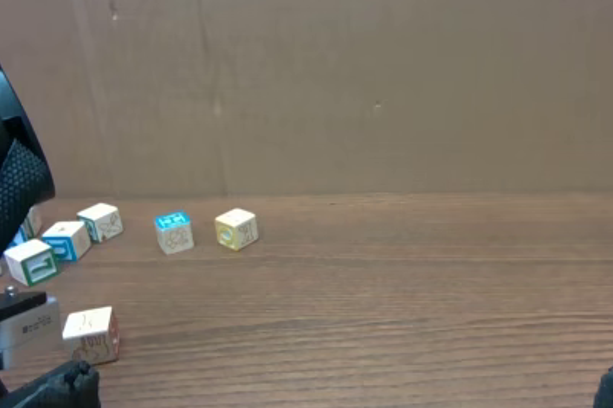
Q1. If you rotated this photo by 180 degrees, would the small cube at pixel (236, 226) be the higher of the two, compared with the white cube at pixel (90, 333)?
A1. No.

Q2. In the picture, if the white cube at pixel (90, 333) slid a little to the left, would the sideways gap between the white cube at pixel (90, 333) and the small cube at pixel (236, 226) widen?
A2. Yes.

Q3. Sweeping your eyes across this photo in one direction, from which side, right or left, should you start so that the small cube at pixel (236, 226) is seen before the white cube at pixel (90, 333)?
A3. Right.

